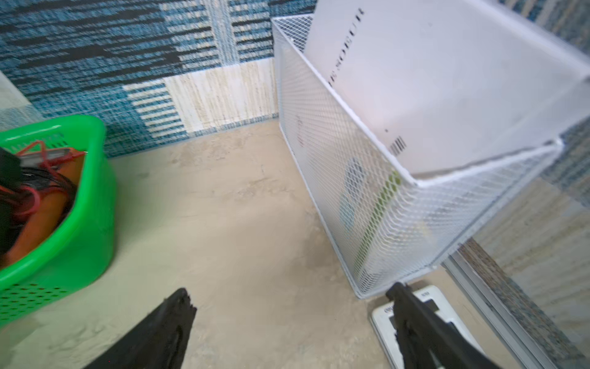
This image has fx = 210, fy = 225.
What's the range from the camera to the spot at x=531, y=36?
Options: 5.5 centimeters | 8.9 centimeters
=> 8.9 centimeters
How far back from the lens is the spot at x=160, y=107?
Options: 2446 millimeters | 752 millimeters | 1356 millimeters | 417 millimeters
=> 417 millimeters
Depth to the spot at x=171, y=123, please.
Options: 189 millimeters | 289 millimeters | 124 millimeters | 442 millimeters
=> 442 millimeters
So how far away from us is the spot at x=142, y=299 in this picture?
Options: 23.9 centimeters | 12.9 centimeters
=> 23.9 centimeters
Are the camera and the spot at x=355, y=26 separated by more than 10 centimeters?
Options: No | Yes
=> Yes
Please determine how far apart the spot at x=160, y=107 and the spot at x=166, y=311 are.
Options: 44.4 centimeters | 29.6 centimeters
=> 44.4 centimeters
